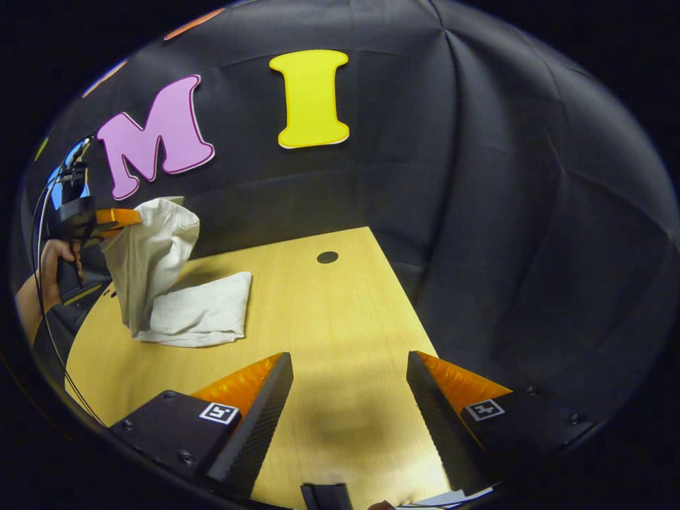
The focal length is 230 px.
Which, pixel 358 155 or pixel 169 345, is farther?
pixel 358 155

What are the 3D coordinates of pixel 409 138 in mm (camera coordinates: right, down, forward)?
(178, -348, 502)

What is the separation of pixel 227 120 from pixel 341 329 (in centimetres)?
55.9

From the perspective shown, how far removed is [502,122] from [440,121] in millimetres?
174

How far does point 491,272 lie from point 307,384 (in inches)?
22.79

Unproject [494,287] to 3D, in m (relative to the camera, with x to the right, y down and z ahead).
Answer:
(0.461, 0.109, 0.556)

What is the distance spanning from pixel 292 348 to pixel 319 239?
413 millimetres

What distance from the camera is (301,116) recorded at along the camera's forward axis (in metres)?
0.42

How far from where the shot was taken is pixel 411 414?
217 mm

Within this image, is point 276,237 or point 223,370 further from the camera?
point 276,237

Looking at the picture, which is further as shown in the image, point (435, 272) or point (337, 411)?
point (435, 272)

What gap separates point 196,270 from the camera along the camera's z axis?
2.056 ft

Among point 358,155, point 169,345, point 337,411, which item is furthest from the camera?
point 358,155

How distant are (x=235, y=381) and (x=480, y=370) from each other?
34.69 inches

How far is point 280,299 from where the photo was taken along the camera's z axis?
0.47 meters

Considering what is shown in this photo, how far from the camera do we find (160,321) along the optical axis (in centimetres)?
39.1

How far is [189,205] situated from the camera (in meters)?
0.52

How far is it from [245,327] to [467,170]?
2.242 ft

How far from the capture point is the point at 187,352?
1.147ft

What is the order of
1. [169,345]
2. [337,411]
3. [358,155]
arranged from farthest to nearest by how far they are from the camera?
[358,155], [169,345], [337,411]

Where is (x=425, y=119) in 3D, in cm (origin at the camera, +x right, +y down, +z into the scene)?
(21.7, -40.3, 46.0)

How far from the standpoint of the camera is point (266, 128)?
424 mm

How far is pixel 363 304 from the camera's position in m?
0.42
